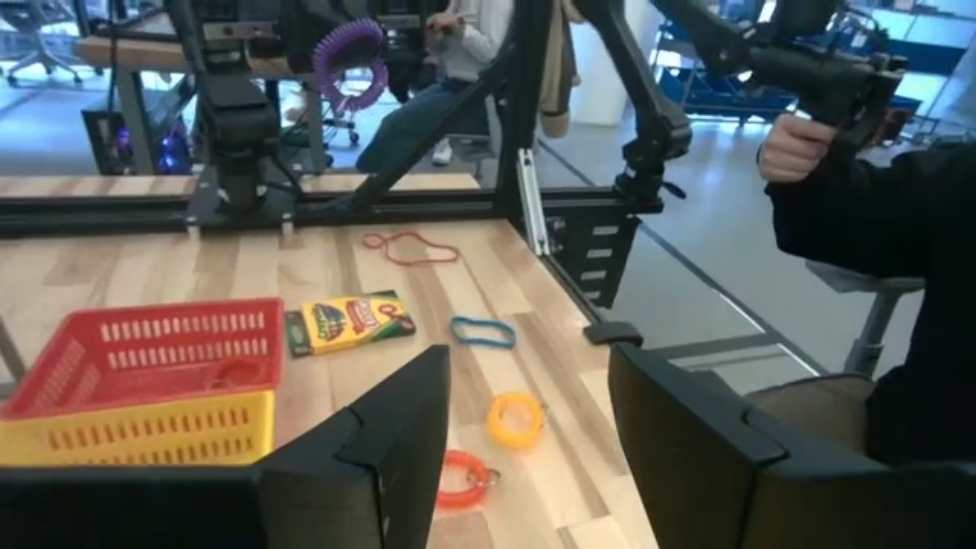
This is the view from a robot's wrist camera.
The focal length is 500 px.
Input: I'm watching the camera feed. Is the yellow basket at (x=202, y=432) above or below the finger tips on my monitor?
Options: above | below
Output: below
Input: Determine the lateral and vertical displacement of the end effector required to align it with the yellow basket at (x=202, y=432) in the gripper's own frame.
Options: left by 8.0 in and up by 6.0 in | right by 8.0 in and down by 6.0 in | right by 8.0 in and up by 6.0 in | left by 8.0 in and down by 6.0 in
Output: left by 8.0 in and down by 6.0 in
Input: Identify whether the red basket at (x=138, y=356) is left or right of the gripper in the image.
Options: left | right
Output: left
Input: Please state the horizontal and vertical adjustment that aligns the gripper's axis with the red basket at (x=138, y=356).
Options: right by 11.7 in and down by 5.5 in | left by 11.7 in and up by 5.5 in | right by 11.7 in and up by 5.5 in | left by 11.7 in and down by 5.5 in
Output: left by 11.7 in and down by 5.5 in
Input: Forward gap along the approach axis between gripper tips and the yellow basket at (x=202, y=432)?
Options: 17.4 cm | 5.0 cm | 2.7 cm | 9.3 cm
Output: 17.4 cm
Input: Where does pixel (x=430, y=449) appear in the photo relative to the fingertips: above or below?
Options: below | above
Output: below
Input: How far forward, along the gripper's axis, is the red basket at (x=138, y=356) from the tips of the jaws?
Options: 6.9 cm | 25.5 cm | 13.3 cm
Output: 25.5 cm
